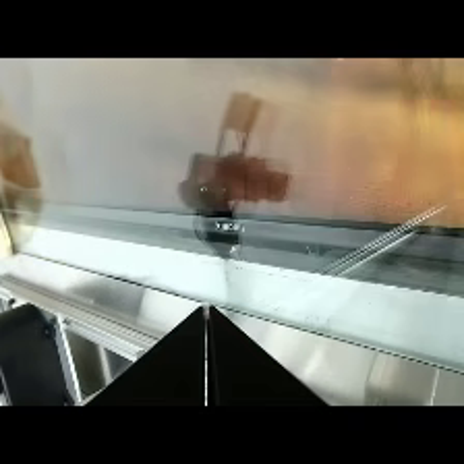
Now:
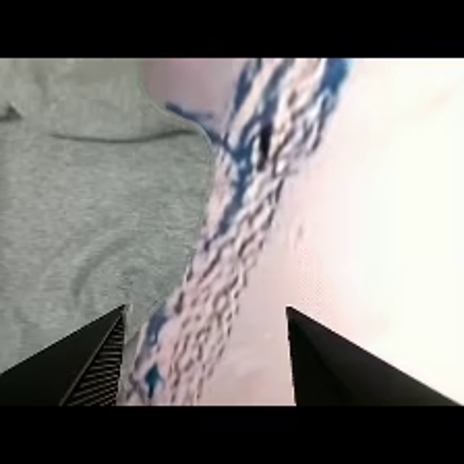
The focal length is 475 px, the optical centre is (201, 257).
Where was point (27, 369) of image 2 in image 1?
on the gripper
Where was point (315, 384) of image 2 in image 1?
on the gripper
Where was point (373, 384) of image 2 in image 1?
on the gripper
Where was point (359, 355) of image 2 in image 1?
on the gripper
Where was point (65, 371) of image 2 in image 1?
on the gripper
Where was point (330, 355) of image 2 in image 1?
on the gripper
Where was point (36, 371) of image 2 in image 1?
on the gripper
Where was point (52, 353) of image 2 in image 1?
on the gripper
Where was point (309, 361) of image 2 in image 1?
on the gripper
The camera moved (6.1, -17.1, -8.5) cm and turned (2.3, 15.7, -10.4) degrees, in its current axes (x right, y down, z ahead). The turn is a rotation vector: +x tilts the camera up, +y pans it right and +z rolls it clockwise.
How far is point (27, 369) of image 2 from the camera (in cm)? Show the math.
In image 1: it moves with the camera, so can't triangulate
Depth ≈ 11.4 cm
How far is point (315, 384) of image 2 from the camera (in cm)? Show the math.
In image 1: it moves with the camera, so can't triangulate
Depth ≈ 13.5 cm
